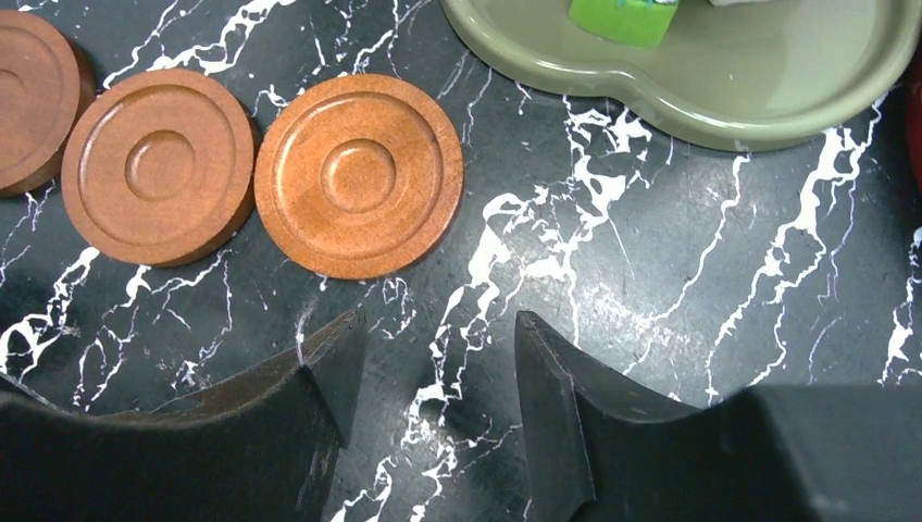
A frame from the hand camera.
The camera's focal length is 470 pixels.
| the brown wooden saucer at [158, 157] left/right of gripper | Left |
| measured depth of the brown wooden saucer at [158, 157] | 25.6 centimeters |
